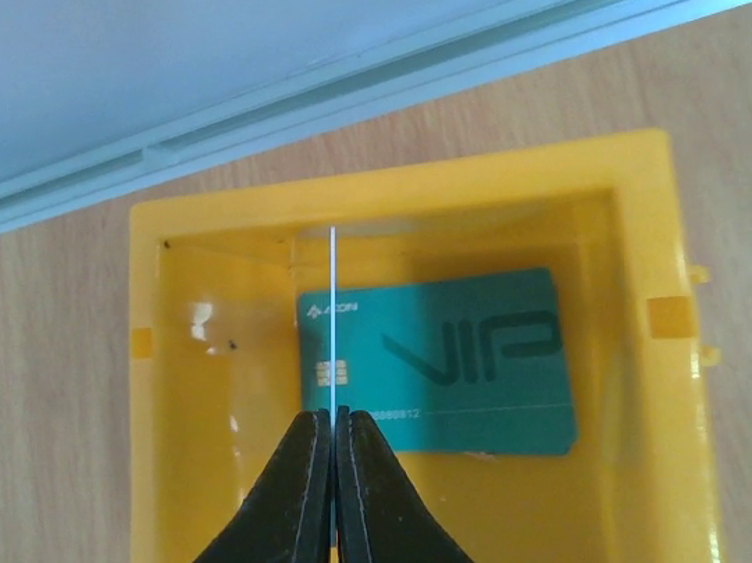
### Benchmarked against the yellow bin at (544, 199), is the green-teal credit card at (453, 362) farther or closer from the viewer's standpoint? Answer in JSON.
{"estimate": "farther"}

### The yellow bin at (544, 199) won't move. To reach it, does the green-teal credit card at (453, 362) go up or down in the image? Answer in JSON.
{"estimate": "up"}

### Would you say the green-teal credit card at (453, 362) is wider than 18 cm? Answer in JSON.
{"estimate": false}

